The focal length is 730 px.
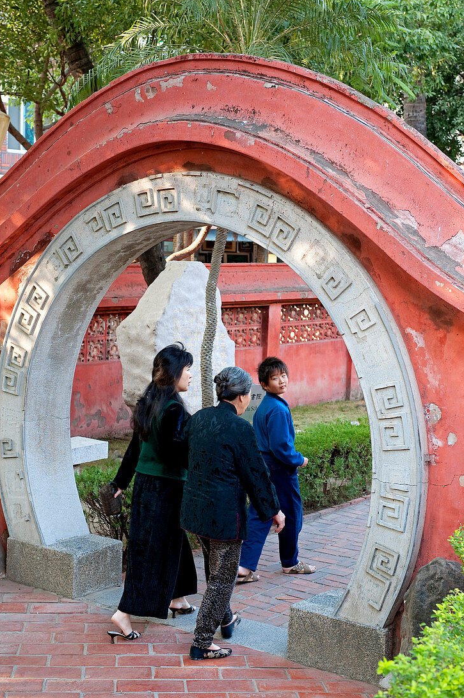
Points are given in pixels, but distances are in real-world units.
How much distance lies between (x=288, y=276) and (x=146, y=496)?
9.03 metres

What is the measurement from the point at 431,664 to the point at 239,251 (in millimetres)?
21434

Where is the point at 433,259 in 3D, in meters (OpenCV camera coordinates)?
(1.02, -0.45, 3.69)

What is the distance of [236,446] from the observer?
412 centimetres

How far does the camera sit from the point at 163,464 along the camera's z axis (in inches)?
182

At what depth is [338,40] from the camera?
9034mm

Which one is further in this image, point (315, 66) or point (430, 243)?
point (315, 66)

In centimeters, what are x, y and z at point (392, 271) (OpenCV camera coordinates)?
(85, -41, 389)

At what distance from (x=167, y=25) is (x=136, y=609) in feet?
23.2

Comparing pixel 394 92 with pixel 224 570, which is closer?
pixel 224 570

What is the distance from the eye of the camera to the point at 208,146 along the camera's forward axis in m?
4.38

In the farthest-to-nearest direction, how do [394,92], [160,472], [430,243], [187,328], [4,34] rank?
[394,92] > [4,34] > [187,328] > [160,472] > [430,243]

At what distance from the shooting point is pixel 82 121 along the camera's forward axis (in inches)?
195

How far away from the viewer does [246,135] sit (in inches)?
159

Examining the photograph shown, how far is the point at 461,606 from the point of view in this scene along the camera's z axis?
2951mm

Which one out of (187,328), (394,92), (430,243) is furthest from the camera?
(394,92)

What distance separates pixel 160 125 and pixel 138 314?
4.54m

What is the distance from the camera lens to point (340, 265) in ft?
13.1

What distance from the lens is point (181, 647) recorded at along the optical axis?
451 centimetres

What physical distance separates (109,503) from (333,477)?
3895 millimetres

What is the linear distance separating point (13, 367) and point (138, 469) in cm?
142

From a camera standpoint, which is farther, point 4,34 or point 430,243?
point 4,34

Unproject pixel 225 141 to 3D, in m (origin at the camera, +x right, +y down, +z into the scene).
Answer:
(-0.04, -1.16, 4.10)
